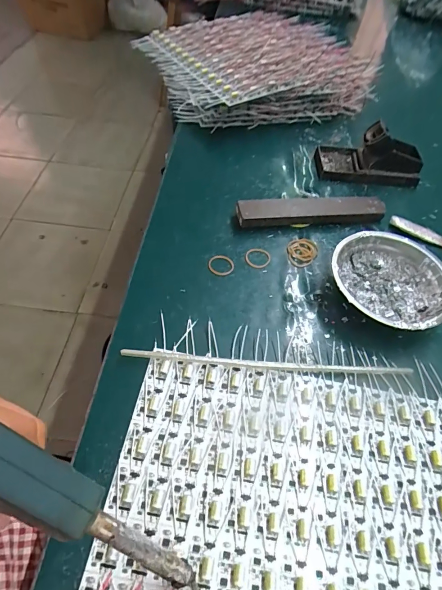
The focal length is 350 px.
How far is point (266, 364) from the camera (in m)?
0.332
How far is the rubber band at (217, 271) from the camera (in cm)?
41.3
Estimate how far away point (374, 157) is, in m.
0.492
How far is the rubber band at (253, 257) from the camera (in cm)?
42.4
